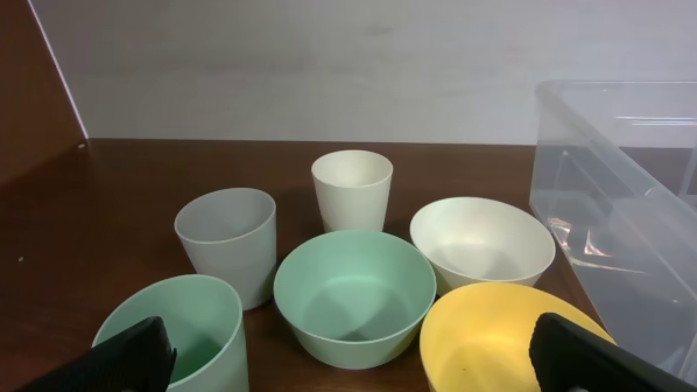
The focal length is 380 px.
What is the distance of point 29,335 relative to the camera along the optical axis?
306 millimetres

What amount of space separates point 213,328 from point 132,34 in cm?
54.3

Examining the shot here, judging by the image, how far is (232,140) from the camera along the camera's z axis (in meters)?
0.656

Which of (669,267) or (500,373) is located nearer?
(669,267)

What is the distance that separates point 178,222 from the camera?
28.4 cm

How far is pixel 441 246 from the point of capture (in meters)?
0.370

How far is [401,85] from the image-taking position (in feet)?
1.902

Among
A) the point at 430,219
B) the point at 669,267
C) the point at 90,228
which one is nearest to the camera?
the point at 669,267

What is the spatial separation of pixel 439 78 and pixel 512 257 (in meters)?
0.320

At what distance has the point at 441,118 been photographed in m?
0.595

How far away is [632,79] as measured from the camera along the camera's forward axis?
0.533m

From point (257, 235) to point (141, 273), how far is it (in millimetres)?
170

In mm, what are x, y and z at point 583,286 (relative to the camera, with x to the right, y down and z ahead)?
(201, 77, 317)

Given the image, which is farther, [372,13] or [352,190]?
[372,13]

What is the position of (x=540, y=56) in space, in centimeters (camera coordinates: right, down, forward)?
(27.5, -19.9, 53.5)

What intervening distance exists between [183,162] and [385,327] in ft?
1.413

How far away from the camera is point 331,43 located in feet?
1.846

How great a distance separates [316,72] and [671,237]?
496 millimetres

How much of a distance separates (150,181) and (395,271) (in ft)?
1.291

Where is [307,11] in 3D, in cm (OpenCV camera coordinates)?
(-5.9, -26.5, 54.6)

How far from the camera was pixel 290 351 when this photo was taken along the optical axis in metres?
0.283

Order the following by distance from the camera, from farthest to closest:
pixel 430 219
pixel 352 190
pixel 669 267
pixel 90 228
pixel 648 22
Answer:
pixel 648 22
pixel 90 228
pixel 430 219
pixel 352 190
pixel 669 267

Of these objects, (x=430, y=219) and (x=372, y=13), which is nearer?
(x=430, y=219)
